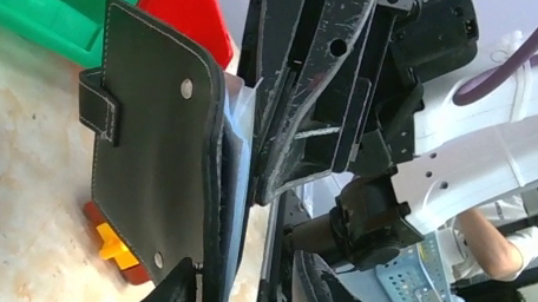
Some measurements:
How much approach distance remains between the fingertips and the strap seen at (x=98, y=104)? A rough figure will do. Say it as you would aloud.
fifty-two millimetres
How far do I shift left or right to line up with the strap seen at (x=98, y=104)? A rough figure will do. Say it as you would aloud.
fifty-one millimetres to the left
